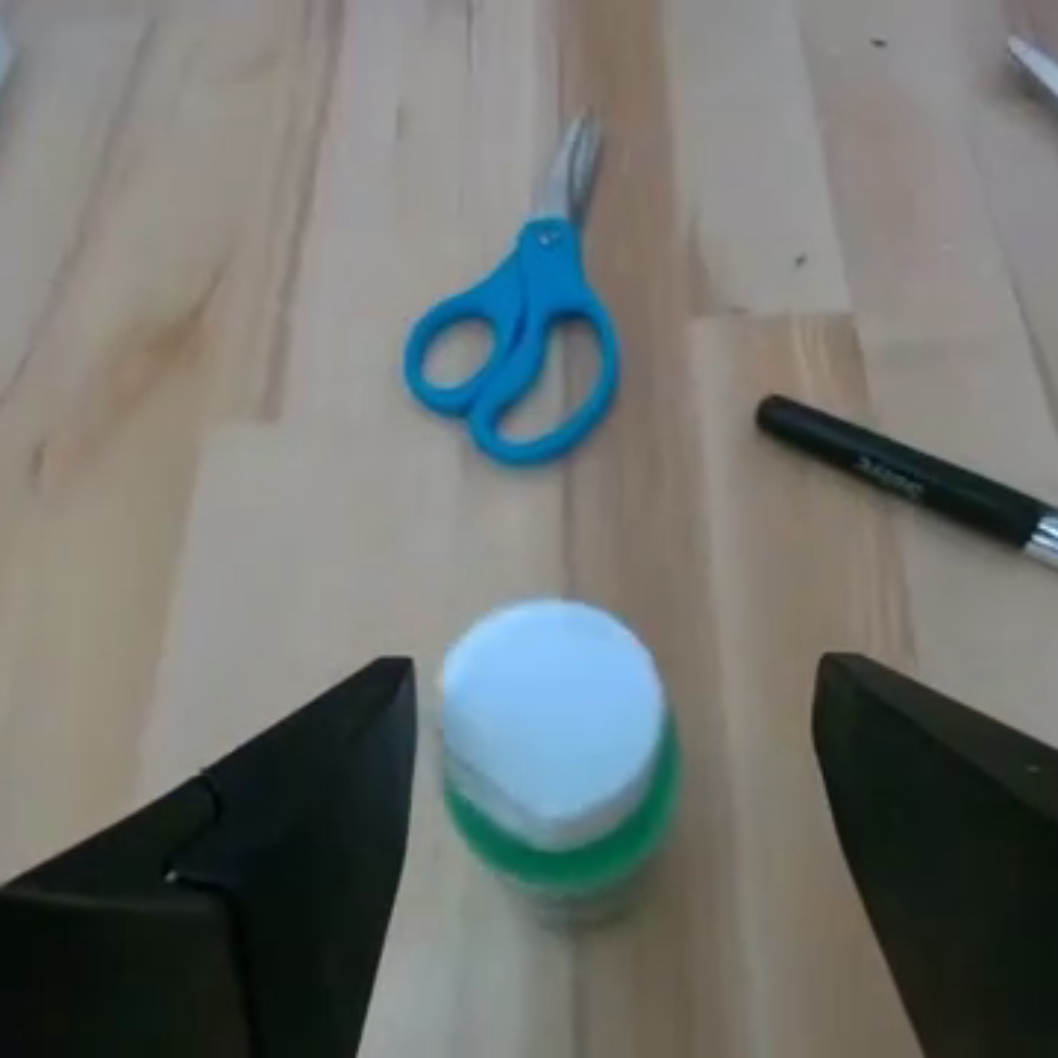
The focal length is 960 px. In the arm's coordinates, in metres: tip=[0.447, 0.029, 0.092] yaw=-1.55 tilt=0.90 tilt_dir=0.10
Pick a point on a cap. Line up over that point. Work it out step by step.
Cap: pixel (553, 739)
Spot straight below the gripper: (631, 703)
Error right in the image ≈ -0.009 m
Error up in the image ≈ -0.004 m
Image right, in the arm's axes = (cos(yaw), sin(yaw)) = (cos(-1.55), sin(-1.55)) = (0.021, -1.000)
Image up, in the arm's axes = (-sin(yaw), cos(yaw)) = (1.000, 0.021)
Move = error right × image right + error up × image up = -0.009 × (0.021, -1.000) + (-0.004) × (1.000, 0.021) = (-0.004, 0.009) m
New position = tip + move = (0.447, 0.029) + (-0.004, 0.009) = (0.443, 0.038) m
Distance to move = √((-0.004)² + 0.009²) = 0.010 m
Lined up before the move (within 0.02 m)? 0.010 < 0.02, so yes
